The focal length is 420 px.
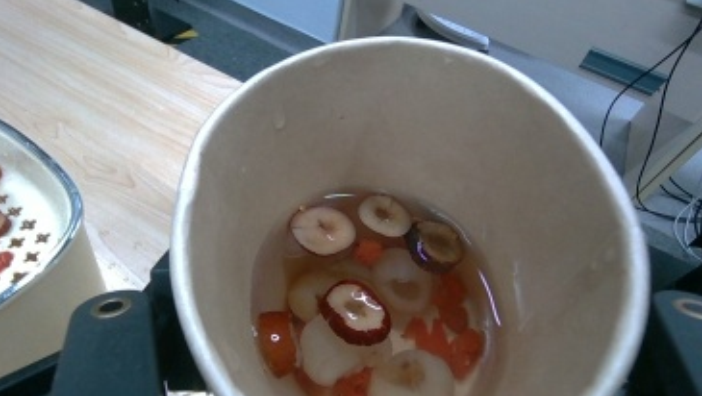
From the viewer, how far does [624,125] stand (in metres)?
1.718

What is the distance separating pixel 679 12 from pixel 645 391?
136.4cm

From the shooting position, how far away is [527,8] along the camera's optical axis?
1.229 meters

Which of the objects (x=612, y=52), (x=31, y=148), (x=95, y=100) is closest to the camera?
(x=31, y=148)

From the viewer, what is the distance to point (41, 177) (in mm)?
211

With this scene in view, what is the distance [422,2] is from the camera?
1.377m

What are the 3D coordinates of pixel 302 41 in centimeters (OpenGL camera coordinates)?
(-19.3, 62.6, -165.5)

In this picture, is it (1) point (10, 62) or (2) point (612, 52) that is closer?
(1) point (10, 62)

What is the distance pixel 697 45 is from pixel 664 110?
0.190 metres

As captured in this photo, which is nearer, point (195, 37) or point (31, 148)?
point (31, 148)

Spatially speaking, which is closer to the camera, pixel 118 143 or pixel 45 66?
pixel 118 143

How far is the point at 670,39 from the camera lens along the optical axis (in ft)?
3.636

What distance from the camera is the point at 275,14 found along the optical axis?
65.34 inches

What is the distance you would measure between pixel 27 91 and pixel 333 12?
1284 millimetres

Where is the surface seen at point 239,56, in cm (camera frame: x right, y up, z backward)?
(-42.9, 54.3, -158.4)

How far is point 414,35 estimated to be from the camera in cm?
190.7

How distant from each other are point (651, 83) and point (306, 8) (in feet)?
3.784

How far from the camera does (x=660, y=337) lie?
0.062m

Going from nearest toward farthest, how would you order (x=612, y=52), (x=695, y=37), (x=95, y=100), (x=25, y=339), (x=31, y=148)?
(x=25, y=339) < (x=31, y=148) < (x=95, y=100) < (x=695, y=37) < (x=612, y=52)

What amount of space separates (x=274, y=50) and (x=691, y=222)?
160.4 cm

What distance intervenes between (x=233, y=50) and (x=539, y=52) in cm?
108.7

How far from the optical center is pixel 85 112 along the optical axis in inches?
16.16

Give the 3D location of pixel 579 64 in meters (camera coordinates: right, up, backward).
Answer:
(0.678, 0.397, -1.251)
